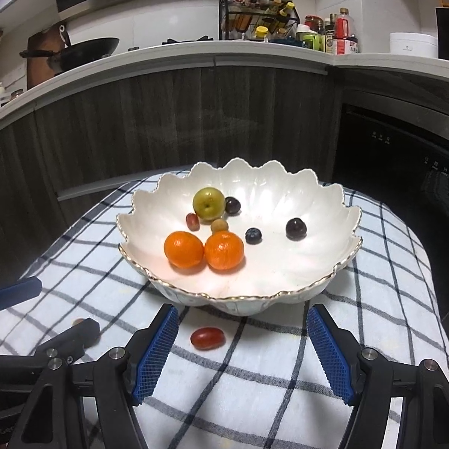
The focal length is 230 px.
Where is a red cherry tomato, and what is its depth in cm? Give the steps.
Pixel: (207, 337)
Edge pixels: (189, 339), (226, 339)
Apparent span = 226 - 189 = 37 px
True span ≈ 3.2 cm
Distance from the camera = focal length · true span / apparent span = 230 · 3.2 / 37 = 19.9 cm
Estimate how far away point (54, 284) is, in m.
0.234
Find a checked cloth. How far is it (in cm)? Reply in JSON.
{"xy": [382, 323], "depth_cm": 19.8}
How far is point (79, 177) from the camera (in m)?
0.602
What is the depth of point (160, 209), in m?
0.315
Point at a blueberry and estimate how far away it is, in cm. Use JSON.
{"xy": [253, 236], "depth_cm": 29.4}
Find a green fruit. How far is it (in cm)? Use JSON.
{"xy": [208, 204], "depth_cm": 31.6}
